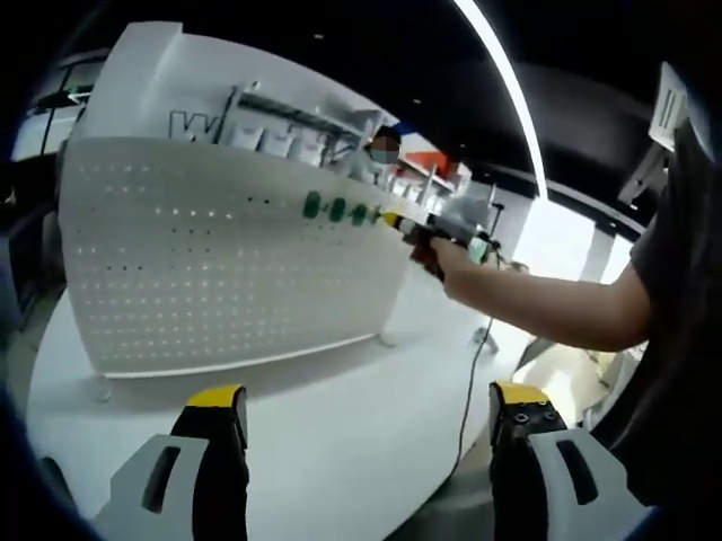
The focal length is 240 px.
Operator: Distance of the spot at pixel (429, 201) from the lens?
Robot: 161 inches
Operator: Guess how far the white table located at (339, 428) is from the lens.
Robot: 13 inches
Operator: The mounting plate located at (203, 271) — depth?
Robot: 11 inches
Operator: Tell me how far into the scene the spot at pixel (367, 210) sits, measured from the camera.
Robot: 17 inches
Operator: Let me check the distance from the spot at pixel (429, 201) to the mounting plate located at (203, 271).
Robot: 168 inches
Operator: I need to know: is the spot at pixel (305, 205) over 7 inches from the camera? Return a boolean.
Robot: true
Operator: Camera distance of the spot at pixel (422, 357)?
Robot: 25 inches
